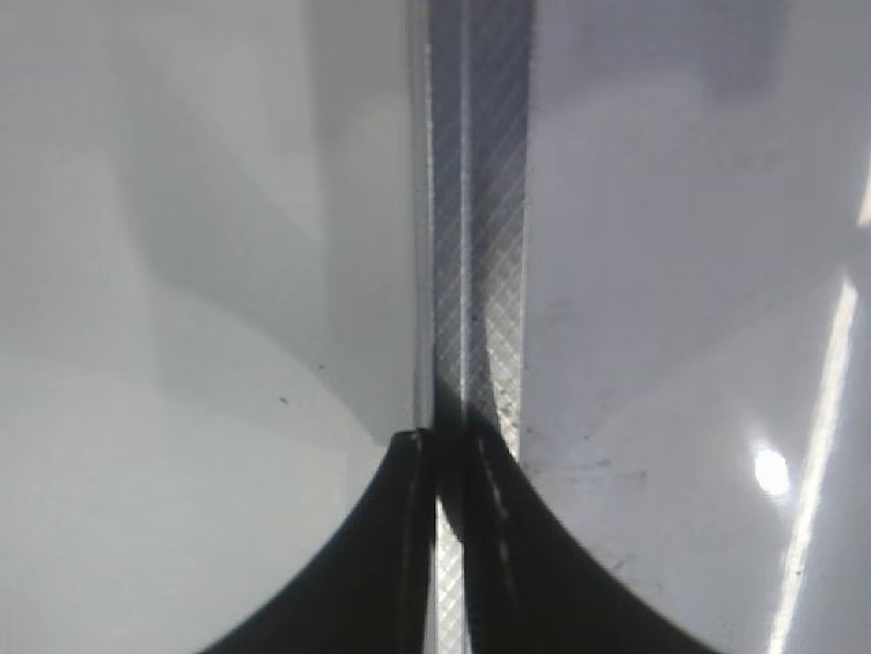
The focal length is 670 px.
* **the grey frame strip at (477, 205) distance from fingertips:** 2.1 in
